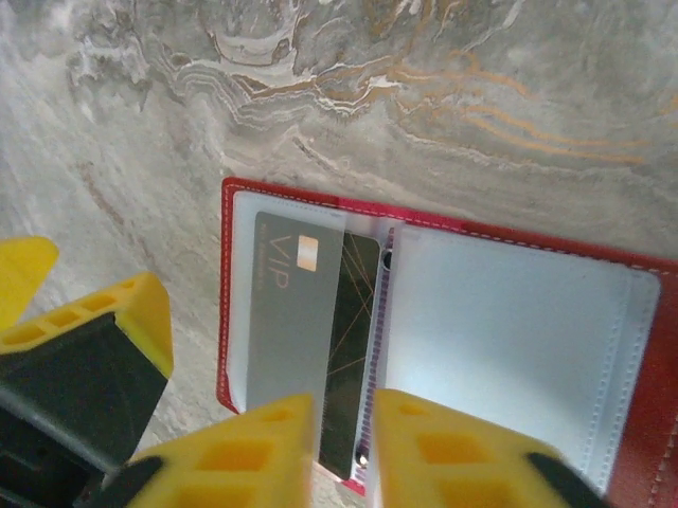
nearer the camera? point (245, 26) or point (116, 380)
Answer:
Point (116, 380).
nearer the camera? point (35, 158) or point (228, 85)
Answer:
Point (228, 85).
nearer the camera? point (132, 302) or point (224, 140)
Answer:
Point (132, 302).
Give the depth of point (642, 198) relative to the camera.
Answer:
~8.9 centimetres.
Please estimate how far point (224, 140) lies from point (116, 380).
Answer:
~10.1 centimetres.
